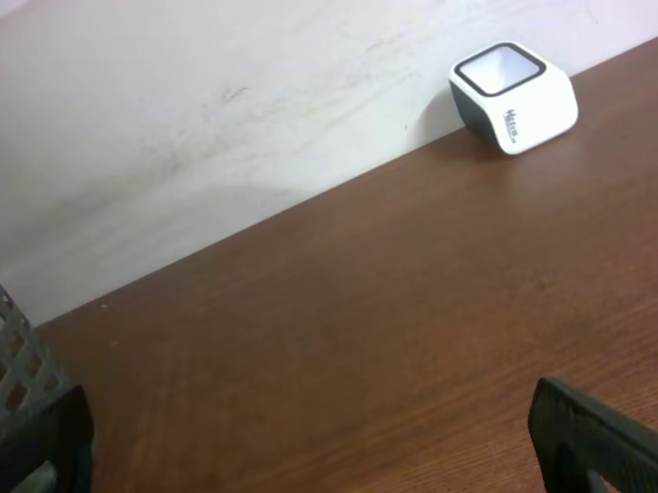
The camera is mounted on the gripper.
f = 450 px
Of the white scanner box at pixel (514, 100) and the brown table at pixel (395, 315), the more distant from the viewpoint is the white scanner box.
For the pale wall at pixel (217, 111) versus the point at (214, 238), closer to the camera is the pale wall at pixel (217, 111).
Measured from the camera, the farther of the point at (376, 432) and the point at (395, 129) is the point at (395, 129).
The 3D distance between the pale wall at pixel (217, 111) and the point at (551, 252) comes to forty-two centimetres.
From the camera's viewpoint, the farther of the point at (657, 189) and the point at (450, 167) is the point at (450, 167).
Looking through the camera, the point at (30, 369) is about thirty-four centimetres away.
